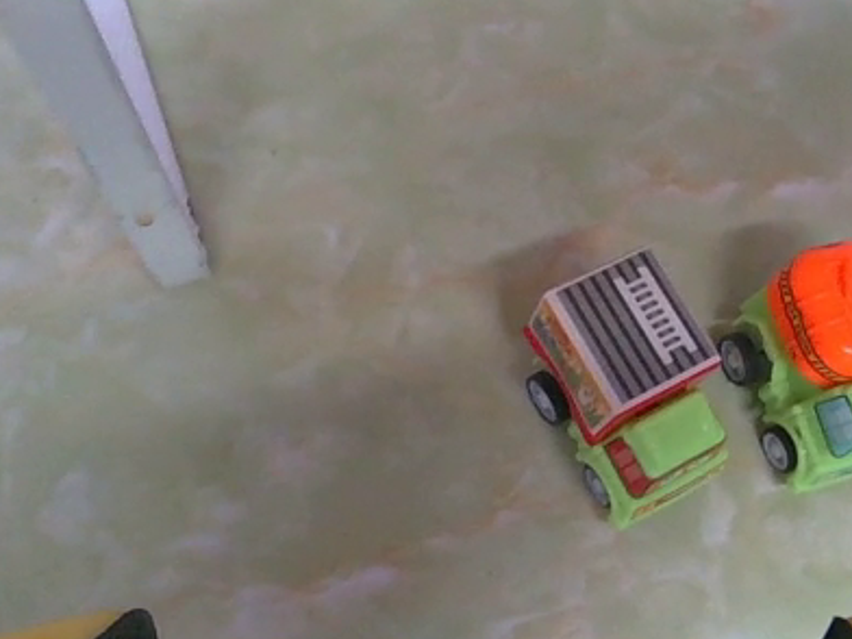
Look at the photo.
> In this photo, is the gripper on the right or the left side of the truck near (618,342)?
left
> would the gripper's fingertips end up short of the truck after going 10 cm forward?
No
